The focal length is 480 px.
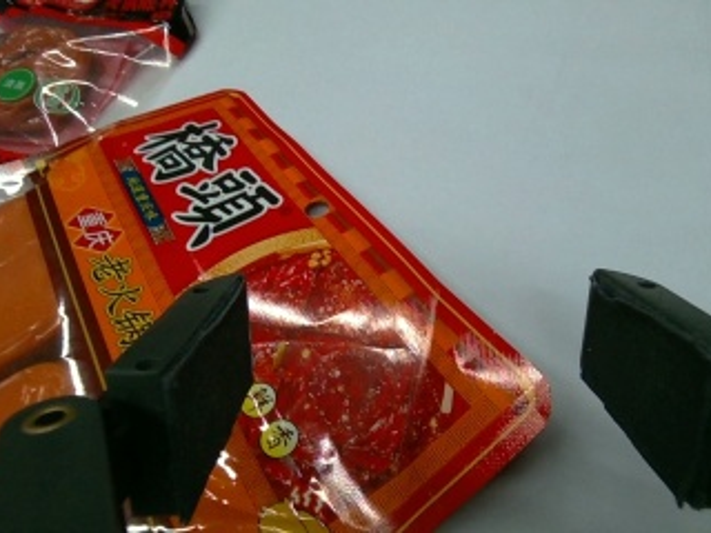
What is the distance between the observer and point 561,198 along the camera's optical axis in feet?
0.480

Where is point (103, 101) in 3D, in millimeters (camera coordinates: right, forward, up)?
(-110, 215, 73)

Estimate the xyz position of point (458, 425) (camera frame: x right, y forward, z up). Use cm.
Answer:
(2.3, 10.7, -3.6)

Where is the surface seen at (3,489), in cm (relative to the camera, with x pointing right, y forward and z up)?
(-3.5, 4.9, -2.2)

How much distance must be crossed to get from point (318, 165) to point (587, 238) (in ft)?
0.297

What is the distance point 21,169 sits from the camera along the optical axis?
7.30 inches

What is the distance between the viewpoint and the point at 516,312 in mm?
128

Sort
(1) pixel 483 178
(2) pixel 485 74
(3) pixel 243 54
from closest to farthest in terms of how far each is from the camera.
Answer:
(1) pixel 483 178
(2) pixel 485 74
(3) pixel 243 54

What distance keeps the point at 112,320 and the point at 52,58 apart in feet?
0.494

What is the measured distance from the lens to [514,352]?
4.55 inches

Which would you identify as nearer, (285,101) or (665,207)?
(665,207)

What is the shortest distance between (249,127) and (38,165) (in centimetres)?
7.7

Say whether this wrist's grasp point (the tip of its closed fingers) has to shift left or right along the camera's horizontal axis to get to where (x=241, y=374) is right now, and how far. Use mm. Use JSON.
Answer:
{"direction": "left", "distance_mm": 35}

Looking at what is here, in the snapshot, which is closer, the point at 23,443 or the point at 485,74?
the point at 23,443

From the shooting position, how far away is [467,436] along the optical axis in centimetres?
10.6

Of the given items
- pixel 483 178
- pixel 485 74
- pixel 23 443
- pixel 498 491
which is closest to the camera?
pixel 23 443

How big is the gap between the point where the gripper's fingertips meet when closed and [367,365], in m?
0.020

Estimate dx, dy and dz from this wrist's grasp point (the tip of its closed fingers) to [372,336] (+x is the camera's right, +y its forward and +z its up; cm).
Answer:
(-1.0, 1.0, -0.9)

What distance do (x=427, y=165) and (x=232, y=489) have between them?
0.376ft

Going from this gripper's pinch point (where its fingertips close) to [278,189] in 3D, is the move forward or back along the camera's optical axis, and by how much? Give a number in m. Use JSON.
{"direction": "forward", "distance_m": 0.050}

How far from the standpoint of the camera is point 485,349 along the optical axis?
116 millimetres

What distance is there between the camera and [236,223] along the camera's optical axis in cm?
15.3

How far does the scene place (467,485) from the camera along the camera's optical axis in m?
0.102

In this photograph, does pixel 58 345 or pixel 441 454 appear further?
pixel 58 345

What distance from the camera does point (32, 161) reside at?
0.186 metres

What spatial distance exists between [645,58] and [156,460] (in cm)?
20.3

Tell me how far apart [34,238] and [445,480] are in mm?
136
